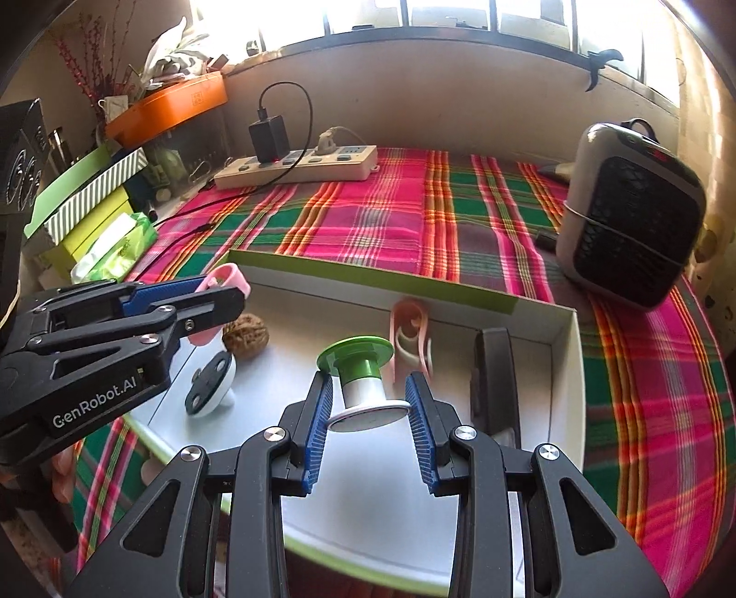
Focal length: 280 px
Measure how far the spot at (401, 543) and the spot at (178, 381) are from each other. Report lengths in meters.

0.172

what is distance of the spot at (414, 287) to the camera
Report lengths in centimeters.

16.2

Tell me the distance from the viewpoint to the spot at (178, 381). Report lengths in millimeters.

163

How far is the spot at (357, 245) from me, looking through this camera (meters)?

0.237

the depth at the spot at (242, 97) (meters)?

0.412

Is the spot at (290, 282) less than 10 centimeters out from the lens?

no

